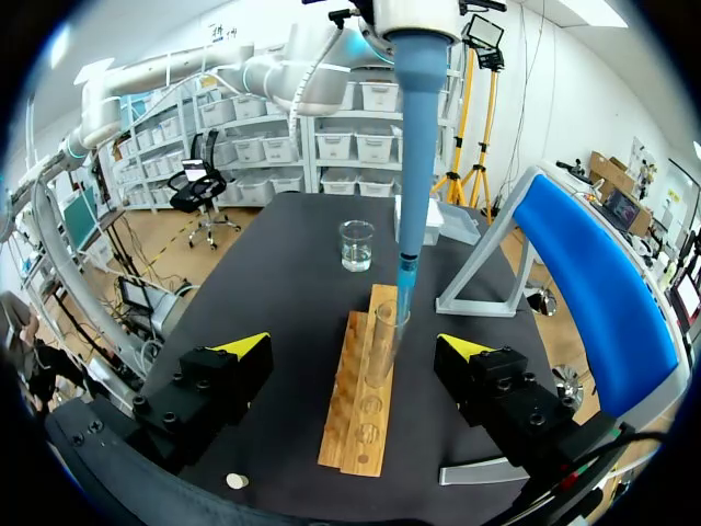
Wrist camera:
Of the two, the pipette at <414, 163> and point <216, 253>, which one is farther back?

point <216, 253>

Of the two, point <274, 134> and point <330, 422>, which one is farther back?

point <274, 134>

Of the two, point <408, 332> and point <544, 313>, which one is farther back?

point <544, 313>

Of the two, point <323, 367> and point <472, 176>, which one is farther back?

point <472, 176>

